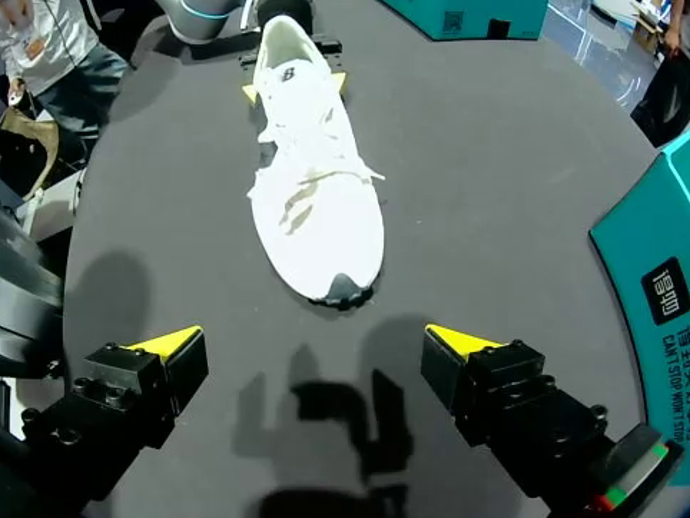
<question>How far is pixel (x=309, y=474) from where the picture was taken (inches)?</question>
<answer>7.7 in.</answer>
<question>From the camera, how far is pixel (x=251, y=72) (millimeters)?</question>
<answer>308 mm.</answer>
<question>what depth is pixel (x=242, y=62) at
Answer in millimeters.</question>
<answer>309 mm.</answer>
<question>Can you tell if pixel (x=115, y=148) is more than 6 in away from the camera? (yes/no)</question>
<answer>Yes.</answer>
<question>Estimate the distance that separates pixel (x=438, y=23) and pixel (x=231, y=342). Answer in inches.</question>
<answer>21.7 in.</answer>
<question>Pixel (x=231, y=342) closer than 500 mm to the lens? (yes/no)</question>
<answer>Yes.</answer>
